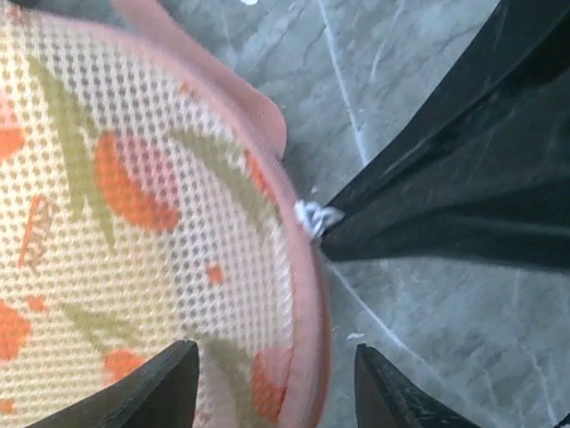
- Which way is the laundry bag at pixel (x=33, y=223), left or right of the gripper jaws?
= left
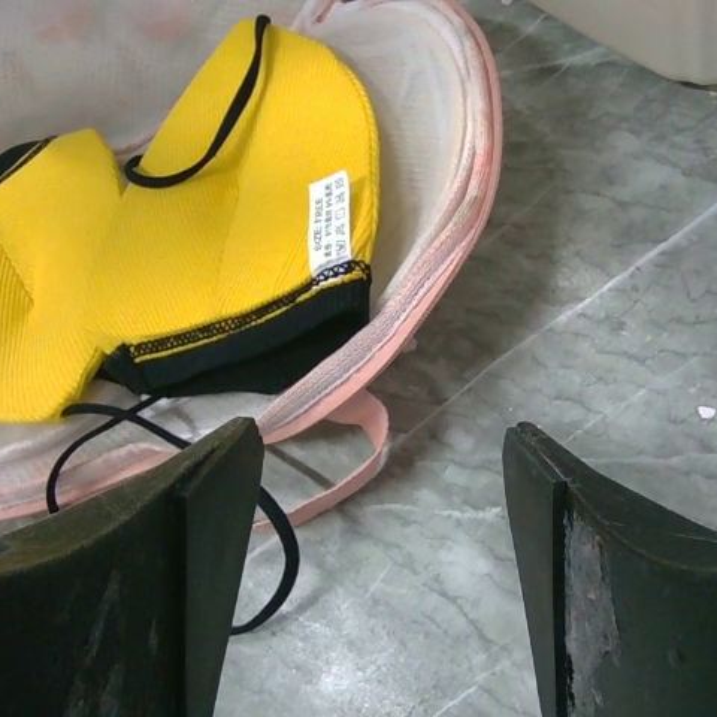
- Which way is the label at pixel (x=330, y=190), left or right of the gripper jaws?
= left
